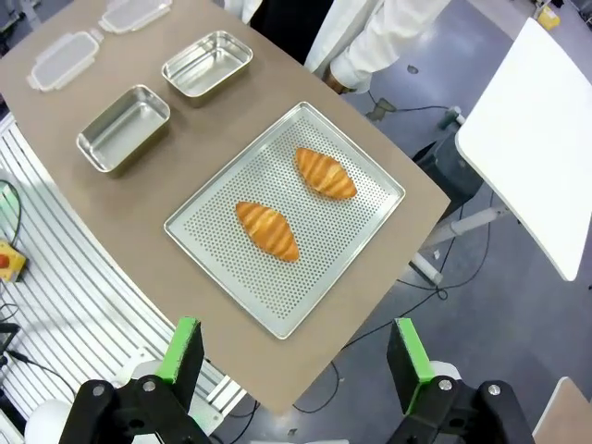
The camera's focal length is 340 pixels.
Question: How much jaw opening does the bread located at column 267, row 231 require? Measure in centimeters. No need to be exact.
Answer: 7 cm wide.

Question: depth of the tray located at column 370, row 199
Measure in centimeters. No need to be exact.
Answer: Estimated at 69 cm.

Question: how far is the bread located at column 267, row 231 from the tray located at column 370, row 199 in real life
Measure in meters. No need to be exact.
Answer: Close to 0.24 m.

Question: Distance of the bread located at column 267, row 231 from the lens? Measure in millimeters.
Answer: Its depth is about 586 mm.

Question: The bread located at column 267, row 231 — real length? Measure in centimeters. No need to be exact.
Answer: 14 cm.

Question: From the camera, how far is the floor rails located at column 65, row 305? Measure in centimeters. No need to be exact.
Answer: Somewhere near 65 cm.

